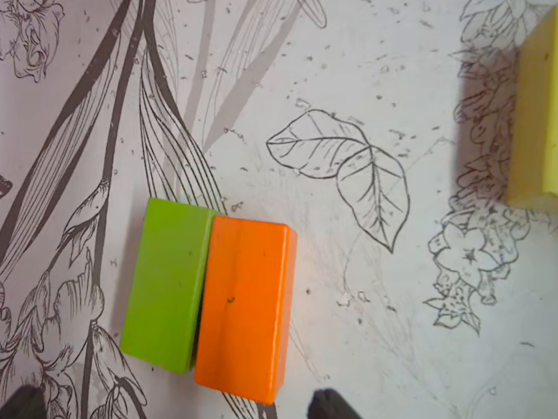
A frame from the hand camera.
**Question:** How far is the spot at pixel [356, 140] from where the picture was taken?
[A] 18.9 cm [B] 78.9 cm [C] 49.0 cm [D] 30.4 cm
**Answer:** A

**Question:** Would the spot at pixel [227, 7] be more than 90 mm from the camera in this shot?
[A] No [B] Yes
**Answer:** B

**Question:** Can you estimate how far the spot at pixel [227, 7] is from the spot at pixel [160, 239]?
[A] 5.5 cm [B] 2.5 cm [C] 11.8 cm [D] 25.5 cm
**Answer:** C

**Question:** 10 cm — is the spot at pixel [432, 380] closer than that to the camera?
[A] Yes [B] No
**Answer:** B

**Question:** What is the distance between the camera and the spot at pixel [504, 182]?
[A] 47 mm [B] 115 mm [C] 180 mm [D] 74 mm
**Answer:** C

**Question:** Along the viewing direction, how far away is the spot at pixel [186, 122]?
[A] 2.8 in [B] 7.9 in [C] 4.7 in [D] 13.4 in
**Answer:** B

